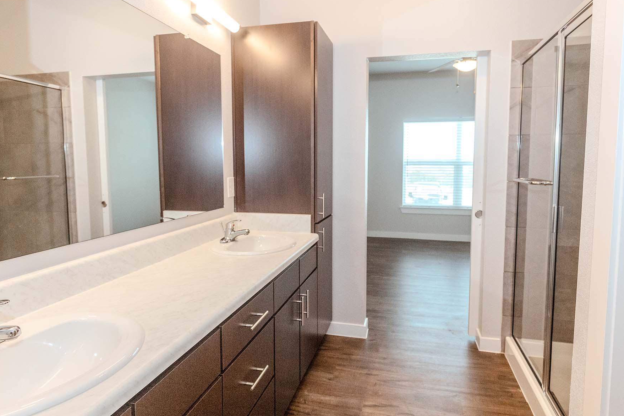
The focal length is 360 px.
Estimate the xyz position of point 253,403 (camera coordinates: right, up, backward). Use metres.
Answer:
(-0.22, -0.74, -1.43)

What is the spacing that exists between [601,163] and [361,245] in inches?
71.0

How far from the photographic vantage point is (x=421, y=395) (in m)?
2.06

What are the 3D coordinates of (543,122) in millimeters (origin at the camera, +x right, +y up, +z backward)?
(1341, 495, -1969)

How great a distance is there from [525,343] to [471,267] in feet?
1.88

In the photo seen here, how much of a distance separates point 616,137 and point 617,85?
0.45 feet

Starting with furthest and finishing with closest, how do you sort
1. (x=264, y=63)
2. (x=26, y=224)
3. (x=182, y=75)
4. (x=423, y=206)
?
(x=423, y=206)
(x=264, y=63)
(x=182, y=75)
(x=26, y=224)

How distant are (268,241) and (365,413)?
1058 mm

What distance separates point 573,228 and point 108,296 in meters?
2.05

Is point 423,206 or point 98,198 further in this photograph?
point 423,206

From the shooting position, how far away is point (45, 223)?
1193 mm

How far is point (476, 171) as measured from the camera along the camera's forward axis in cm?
250

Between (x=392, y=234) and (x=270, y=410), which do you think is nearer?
(x=270, y=410)

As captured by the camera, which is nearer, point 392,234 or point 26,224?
point 26,224

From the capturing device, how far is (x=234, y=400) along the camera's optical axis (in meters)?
1.27

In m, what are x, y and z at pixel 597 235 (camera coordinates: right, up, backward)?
(0.80, -0.08, -0.98)

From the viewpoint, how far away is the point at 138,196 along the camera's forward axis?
1.60m

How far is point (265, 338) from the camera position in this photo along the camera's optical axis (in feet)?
4.98

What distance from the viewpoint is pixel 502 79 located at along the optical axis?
89.1 inches

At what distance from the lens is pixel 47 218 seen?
1196mm

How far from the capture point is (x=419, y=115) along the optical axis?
17.7 ft

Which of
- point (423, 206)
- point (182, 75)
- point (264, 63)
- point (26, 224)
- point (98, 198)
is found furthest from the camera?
point (423, 206)

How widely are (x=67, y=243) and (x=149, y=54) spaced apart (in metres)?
0.88
